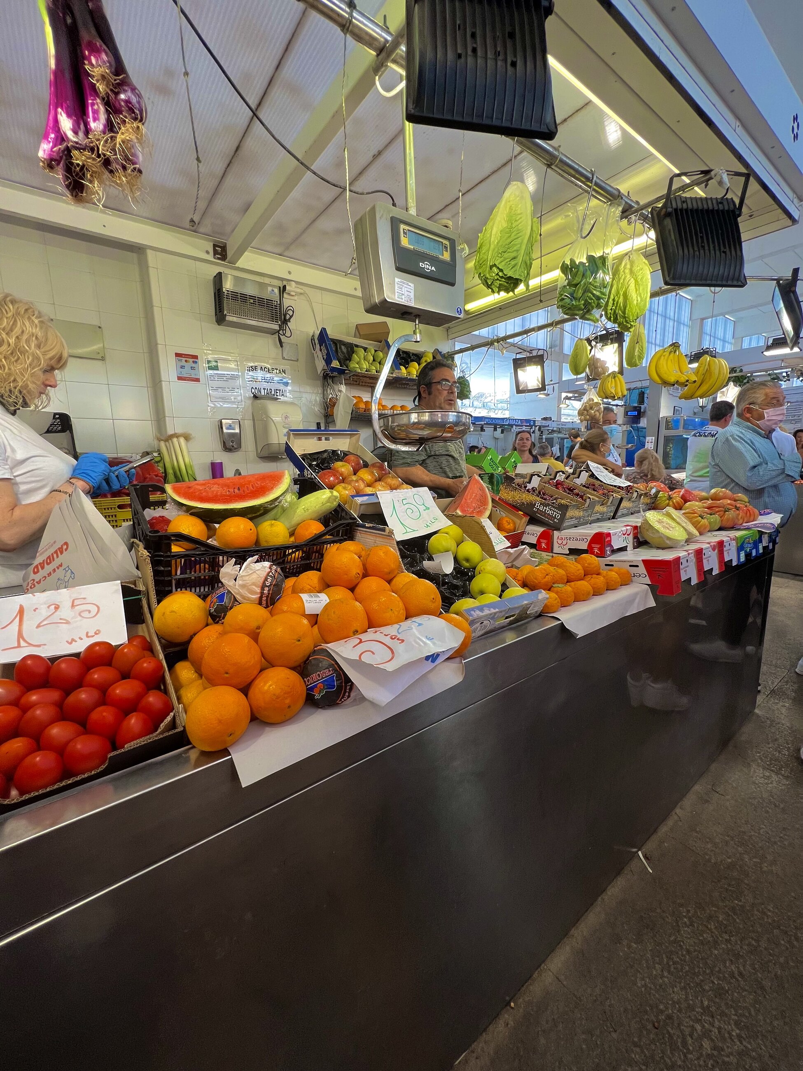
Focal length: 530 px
Question: From the image, estimate how long the watermelon half at x=230, y=495 really is. Answer in m.
Answer: 0.28

Question: Is the green leaf vegetable at x=507, y=242 more than 0.08 m wide, edge to edge? True or false?
Answer: true

Question: How much does the green leaf vegetable at x=507, y=242 measure along its longest side, in m?
Answer: 0.38

Question: Estimate the camera's range to the man with glasses at x=435, y=454. Answer in m.
Answer: 2.33

